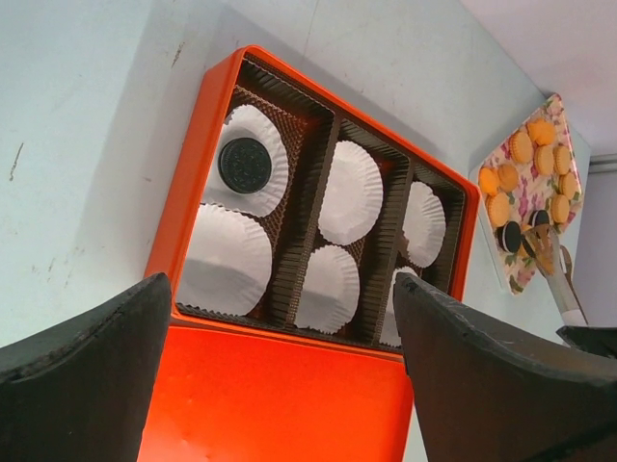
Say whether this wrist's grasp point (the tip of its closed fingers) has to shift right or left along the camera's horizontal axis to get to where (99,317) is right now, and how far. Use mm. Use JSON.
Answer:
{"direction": "left", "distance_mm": 41}

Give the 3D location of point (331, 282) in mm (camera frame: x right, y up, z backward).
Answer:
(21, -50, -402)

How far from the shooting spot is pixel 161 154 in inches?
12.11

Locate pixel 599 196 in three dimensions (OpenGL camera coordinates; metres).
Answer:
(0.570, 0.067, -0.841)

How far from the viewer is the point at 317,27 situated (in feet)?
1.308

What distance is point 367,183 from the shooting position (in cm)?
42.0

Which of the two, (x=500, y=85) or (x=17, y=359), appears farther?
(x=500, y=85)

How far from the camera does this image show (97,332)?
0.293ft

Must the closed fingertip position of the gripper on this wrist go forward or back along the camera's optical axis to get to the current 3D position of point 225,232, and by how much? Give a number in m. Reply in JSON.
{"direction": "forward", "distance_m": 0.182}

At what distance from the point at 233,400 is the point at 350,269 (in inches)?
6.27

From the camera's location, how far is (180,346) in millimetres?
317

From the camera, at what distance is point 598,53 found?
584mm

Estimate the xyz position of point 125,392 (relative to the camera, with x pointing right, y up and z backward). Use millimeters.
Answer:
(-47, -42, -104)

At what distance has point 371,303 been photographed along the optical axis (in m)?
0.401

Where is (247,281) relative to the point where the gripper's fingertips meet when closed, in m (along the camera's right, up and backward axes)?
(-0.042, -0.024, -0.196)

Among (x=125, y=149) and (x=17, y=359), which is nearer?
(x=17, y=359)

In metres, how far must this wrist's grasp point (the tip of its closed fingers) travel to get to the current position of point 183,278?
0.186

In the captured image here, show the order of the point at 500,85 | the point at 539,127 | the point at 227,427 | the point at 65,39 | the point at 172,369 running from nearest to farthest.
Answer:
the point at 65,39 → the point at 172,369 → the point at 227,427 → the point at 500,85 → the point at 539,127

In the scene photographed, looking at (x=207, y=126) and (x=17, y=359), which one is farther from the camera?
(x=207, y=126)

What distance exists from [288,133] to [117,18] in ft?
0.522

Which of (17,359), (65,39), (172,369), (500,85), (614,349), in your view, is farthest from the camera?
(500,85)

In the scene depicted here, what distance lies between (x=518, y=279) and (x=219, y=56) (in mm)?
538

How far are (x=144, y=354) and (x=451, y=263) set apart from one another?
408 millimetres

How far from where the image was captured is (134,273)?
0.296 meters

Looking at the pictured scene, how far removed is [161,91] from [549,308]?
0.706 metres

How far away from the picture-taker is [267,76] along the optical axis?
32.5cm

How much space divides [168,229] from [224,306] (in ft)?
0.258
